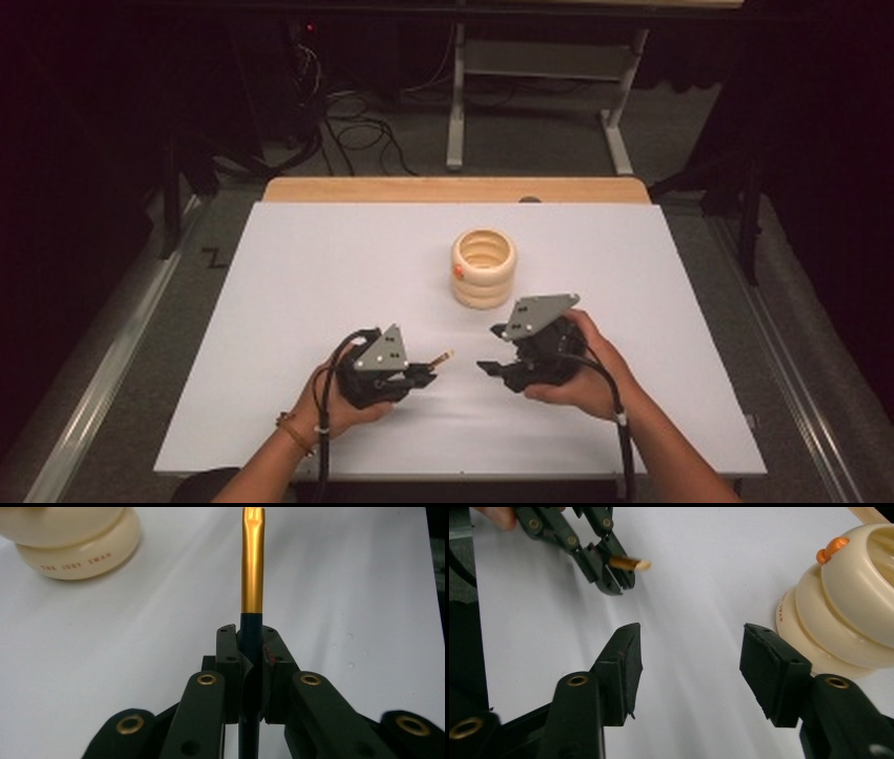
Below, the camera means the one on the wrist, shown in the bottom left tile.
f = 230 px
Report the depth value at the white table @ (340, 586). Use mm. 182 mm
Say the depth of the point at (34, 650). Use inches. 6 in
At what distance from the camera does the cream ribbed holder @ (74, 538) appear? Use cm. 16 cm
